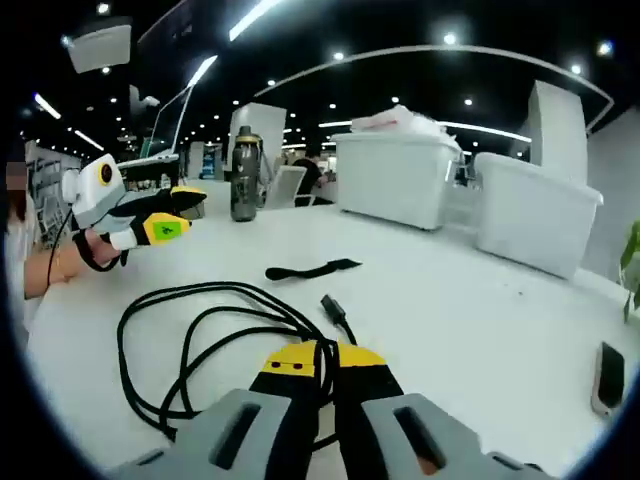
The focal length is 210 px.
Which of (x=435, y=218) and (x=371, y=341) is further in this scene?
(x=435, y=218)

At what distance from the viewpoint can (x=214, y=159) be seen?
4.942m

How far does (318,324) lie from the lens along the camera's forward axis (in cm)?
18.0

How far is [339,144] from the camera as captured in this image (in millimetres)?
679

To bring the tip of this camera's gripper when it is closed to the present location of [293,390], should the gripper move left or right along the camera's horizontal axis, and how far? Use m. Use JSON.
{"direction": "left", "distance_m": 0.024}

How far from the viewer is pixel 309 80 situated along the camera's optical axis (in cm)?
329.6

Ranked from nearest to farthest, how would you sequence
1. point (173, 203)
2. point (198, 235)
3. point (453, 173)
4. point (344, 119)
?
point (173, 203)
point (198, 235)
point (453, 173)
point (344, 119)

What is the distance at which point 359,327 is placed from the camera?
0.180 metres

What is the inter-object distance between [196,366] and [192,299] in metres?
0.094

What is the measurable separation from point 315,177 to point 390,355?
9.135ft

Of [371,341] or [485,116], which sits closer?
[371,341]

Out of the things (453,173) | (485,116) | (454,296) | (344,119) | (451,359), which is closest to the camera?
(451,359)

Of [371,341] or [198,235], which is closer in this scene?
[371,341]

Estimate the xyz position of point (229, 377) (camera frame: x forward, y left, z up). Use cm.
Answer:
(10.8, 6.8, -9.2)

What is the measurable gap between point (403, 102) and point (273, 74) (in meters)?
2.697

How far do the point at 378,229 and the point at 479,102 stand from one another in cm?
418.3

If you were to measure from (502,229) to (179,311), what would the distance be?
24.16 inches

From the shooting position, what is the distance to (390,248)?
0.403 meters

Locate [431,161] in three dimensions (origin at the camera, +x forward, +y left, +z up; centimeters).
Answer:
(50.0, -27.3, 21.4)

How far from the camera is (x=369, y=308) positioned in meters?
0.210

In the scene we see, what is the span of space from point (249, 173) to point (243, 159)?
4.0 cm

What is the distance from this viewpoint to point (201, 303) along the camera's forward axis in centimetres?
17.8

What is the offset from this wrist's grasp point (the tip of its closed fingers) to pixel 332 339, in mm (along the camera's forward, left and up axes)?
(33, 10, -26)

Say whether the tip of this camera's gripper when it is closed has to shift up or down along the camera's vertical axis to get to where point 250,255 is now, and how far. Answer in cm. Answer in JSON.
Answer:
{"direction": "up", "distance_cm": 3.2}

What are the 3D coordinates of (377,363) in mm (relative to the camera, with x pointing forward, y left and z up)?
(79, -20, -53)

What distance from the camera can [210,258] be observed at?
0.281 metres

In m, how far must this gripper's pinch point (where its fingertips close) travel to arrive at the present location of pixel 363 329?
0.058
